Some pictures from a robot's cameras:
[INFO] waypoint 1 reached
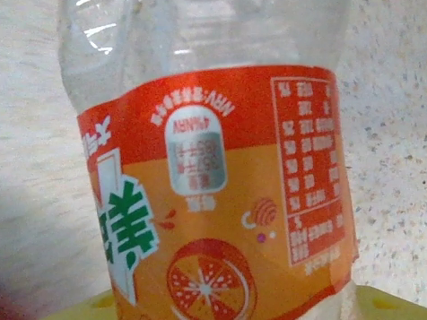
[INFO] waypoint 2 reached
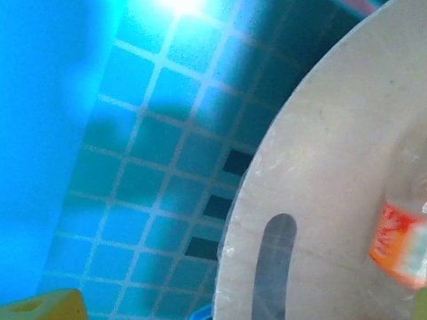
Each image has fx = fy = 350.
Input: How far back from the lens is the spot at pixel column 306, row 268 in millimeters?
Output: 251 mm.
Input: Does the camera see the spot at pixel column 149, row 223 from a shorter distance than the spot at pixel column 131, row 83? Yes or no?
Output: No.
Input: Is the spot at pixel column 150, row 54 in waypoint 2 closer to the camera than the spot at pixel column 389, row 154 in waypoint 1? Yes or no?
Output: No.
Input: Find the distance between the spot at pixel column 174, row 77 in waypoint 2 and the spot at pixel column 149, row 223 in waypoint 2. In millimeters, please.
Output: 120 mm.
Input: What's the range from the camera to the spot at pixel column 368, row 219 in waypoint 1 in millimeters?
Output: 179 mm.
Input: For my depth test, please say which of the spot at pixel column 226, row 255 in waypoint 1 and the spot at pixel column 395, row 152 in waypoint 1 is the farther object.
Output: The spot at pixel column 395, row 152 in waypoint 1.
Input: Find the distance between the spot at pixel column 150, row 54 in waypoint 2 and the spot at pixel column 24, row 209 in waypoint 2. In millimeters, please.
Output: 145 mm.
